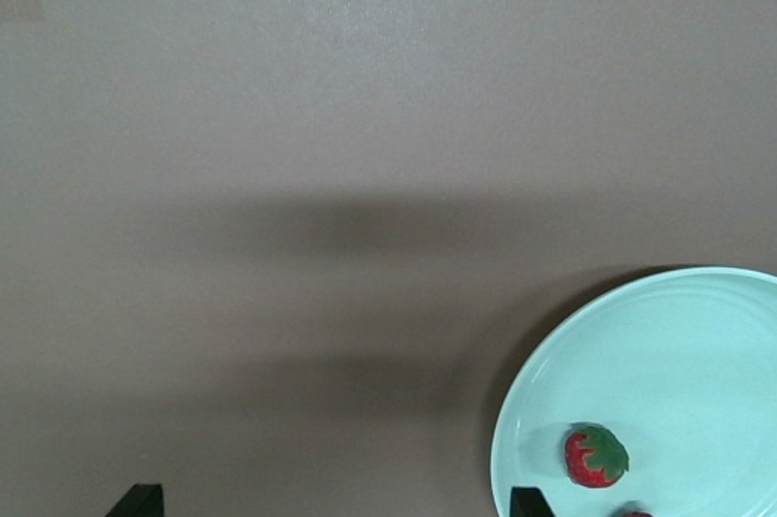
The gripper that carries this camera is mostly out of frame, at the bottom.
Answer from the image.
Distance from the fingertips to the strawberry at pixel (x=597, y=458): 7.1 inches.
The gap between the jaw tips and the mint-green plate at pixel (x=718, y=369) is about 9.5 inches.
